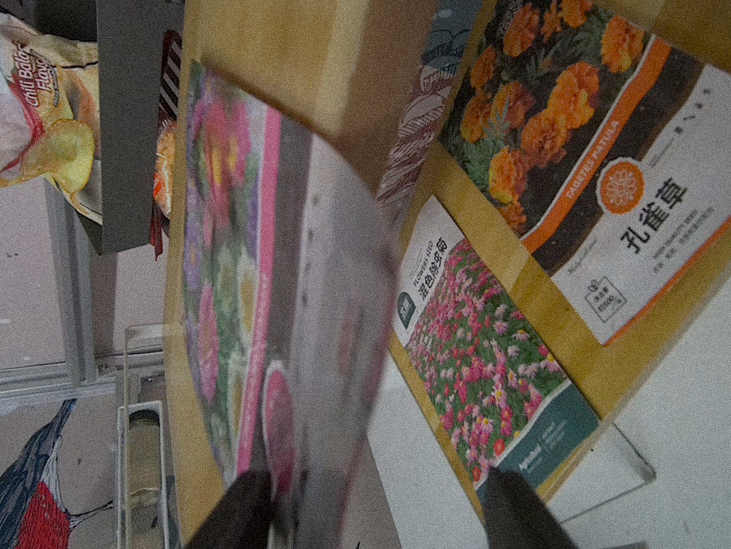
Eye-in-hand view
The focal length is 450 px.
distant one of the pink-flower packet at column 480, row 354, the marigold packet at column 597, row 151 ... the pink-flower packet
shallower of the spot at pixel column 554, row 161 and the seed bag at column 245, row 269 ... the seed bag at column 245, row 269
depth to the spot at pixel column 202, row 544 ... 0.077 meters
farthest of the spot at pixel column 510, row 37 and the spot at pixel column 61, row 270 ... the spot at pixel column 61, row 270
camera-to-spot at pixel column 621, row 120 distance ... 0.199 meters
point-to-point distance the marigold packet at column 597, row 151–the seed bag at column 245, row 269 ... 0.180 meters
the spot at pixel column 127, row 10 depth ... 0.248 meters
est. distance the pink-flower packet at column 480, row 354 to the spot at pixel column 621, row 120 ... 0.148 meters
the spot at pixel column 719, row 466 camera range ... 0.319 meters
